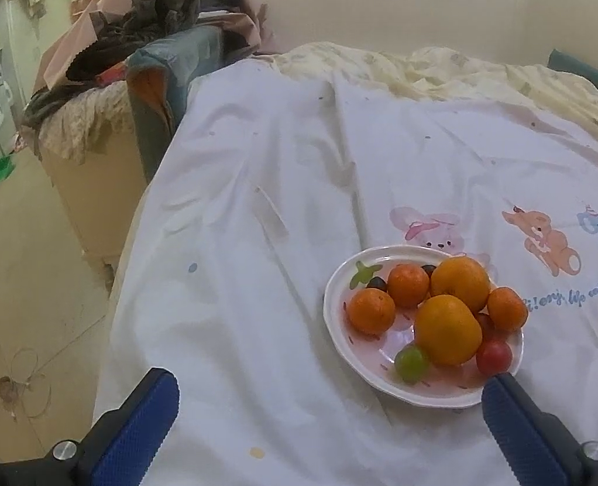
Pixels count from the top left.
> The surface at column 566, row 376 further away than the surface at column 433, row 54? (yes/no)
no
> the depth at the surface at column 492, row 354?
10.2 inches
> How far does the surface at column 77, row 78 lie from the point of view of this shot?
24.7 inches
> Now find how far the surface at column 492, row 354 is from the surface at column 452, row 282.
3.2 inches
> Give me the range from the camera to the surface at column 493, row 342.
10.6 inches
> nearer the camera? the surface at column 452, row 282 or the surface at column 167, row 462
the surface at column 167, row 462
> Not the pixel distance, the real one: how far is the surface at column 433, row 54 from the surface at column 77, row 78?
41.3 inches
